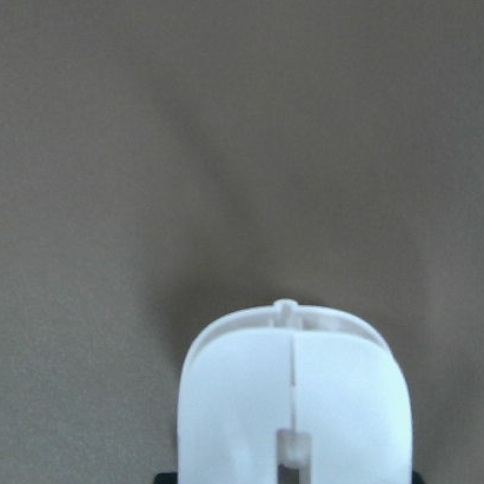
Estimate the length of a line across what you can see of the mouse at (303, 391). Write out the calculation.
Actual span ~ 5.3 cm
Endpoints: (179, 391), (408, 391)
Span in pixels = 408 - 179 = 229 px
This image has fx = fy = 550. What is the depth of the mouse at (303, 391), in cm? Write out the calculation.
Depth = focal length * actual span / span in pixels = 550 * 5.3 / 229 = 12.7 cm
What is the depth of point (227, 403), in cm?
12.1
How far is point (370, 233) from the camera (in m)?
0.144
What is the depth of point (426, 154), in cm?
13.9
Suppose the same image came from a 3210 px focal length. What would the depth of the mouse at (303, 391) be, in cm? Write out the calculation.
Depth = focal length * actual span / span in pixels = 3210 * 5.3 / 229 = 74.3 cm
